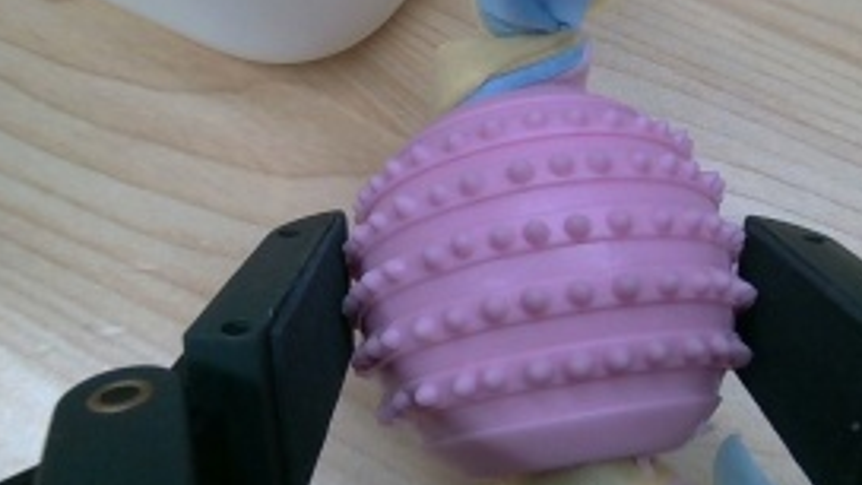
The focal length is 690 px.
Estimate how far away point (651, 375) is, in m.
0.079
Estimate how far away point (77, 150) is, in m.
0.159
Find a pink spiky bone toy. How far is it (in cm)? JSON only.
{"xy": [549, 293], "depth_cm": 7.6}
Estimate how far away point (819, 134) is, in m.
0.157
